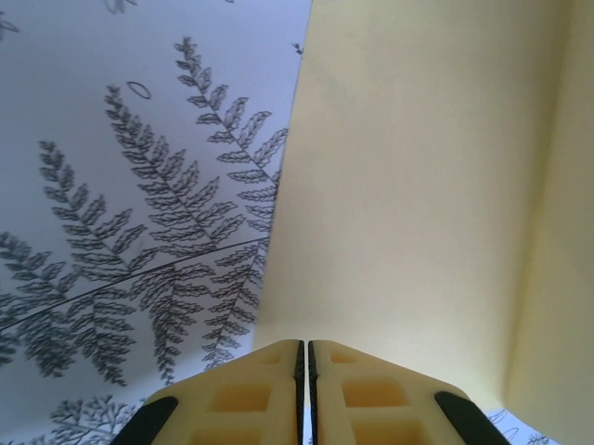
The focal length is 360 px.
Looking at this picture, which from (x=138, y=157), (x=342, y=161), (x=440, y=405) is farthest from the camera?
(x=342, y=161)

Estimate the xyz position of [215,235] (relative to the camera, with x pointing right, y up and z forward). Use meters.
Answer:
(-0.022, -0.003, 0.095)

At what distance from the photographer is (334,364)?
74mm

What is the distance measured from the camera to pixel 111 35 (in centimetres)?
7.7

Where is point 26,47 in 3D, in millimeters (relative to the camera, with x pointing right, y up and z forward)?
(-55, 35, 71)

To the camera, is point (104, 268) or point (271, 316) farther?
point (271, 316)

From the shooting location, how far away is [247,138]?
0.09 meters

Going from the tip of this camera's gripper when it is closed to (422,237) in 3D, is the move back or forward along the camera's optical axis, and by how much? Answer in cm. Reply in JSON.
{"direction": "forward", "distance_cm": 3.3}

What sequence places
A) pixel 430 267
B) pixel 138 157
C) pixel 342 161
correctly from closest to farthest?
1. pixel 138 157
2. pixel 342 161
3. pixel 430 267

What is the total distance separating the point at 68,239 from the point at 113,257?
0.01 m

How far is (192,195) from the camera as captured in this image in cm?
9.1

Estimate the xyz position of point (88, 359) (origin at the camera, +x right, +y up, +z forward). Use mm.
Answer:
(-52, -34, 88)

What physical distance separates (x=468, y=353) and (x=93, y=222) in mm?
146

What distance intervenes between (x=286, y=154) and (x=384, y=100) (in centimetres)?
3.6

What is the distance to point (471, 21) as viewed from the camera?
117mm

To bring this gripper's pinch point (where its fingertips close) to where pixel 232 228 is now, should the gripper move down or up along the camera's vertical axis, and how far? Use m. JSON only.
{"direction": "up", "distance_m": 0.033}

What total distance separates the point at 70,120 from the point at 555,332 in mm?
186

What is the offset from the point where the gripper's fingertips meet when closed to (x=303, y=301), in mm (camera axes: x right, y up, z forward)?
(-1, 10, 17)

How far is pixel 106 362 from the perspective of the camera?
0.09 metres

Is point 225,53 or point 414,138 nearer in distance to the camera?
point 225,53

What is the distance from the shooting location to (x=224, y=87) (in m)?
0.09

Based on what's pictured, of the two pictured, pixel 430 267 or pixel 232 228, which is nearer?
pixel 232 228

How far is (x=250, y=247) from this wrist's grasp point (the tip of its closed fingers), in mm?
32

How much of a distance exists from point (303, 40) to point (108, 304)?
83 mm

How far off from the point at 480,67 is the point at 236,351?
122mm

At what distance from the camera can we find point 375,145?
110 mm

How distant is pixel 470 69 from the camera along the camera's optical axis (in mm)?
120
